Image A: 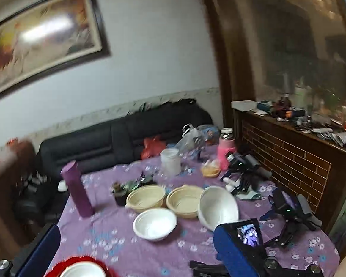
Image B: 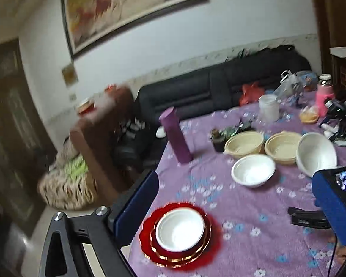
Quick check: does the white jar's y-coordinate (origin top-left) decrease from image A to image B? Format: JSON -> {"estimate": "yes"}
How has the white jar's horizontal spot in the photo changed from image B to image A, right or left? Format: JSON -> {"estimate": "left"}
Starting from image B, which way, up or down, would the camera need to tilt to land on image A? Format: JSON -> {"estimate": "up"}
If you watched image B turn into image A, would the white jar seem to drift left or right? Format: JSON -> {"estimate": "left"}
